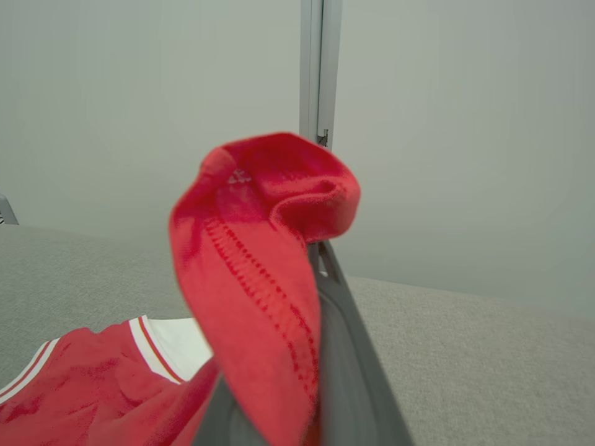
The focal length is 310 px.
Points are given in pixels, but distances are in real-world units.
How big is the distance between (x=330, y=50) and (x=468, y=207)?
38.3 cm

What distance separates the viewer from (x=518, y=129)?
482 mm

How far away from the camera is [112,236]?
2.867 feet

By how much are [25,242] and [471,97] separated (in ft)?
2.493

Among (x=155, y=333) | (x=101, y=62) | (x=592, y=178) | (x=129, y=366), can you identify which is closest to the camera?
(x=129, y=366)

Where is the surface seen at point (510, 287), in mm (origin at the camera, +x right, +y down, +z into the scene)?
(443, 133, 613)

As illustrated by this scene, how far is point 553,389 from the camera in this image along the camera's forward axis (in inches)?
10.31

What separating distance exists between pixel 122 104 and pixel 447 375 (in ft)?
2.532

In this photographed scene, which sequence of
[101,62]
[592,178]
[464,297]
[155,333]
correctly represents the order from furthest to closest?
[101,62]
[592,178]
[464,297]
[155,333]

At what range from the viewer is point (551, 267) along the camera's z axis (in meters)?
0.569

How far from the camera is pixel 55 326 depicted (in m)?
0.319

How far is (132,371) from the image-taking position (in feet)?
0.812

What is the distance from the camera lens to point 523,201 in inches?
20.86

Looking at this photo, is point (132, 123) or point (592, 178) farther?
point (132, 123)

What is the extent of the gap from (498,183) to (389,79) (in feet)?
0.880

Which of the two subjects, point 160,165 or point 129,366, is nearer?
point 129,366

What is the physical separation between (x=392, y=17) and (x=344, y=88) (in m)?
0.127

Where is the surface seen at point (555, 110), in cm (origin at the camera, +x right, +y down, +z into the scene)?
(40.8, -17.8, 45.4)

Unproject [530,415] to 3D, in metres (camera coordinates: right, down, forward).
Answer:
(0.195, 0.161, 0.241)

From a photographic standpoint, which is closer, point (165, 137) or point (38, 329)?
point (38, 329)

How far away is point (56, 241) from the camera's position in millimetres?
493

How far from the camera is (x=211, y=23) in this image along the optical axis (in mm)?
546

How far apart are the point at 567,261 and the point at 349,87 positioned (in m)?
0.529
